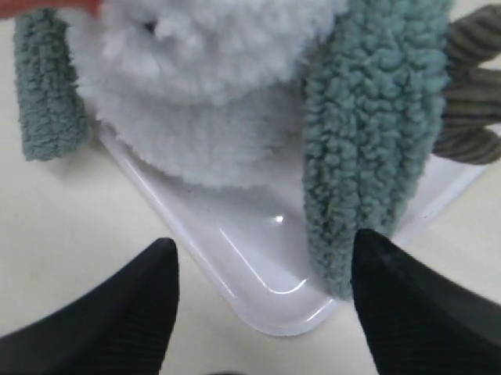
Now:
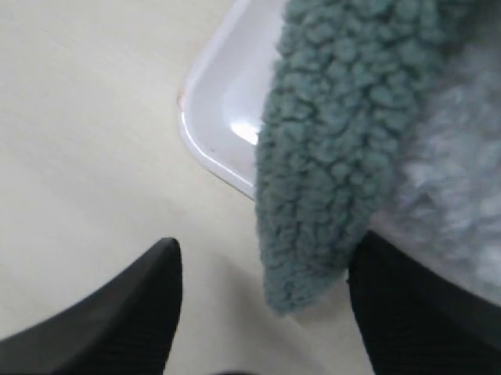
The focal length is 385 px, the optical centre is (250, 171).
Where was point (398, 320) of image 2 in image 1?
on the gripper
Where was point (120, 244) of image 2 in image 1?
out of view
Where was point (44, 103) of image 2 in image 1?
out of view
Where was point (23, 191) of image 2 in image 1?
out of view
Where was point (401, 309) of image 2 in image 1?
on the gripper
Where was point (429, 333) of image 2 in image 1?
on the gripper
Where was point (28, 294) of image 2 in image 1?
out of view
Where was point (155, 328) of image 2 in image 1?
on the gripper
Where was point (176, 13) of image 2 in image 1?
out of view
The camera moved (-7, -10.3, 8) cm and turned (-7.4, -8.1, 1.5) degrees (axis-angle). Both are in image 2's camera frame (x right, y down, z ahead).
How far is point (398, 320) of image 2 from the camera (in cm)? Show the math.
Same point in image 1: it moves with the camera, so can't triangulate
Depth by eye ≈ 8.5 cm
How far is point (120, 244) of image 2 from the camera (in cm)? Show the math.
Same point in image 1: out of view, so can't triangulate
Depth by eye ≈ 17.6 cm
